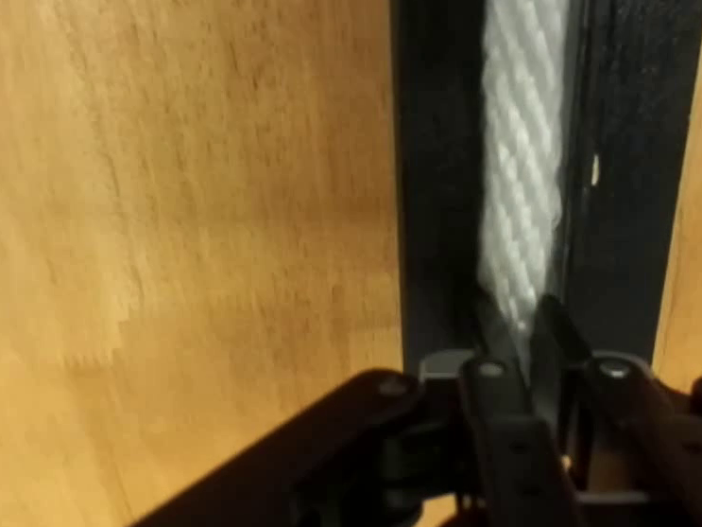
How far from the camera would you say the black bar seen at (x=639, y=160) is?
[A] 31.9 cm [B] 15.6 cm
[B] 15.6 cm
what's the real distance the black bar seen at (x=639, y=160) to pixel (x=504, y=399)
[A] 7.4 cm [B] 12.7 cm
[A] 7.4 cm
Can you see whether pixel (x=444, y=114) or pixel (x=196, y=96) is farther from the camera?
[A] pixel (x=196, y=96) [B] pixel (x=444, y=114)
[A] pixel (x=196, y=96)
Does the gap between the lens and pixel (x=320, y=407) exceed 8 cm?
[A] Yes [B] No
[A] Yes
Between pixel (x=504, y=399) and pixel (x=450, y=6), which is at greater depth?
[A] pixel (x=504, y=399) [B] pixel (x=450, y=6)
[B] pixel (x=450, y=6)
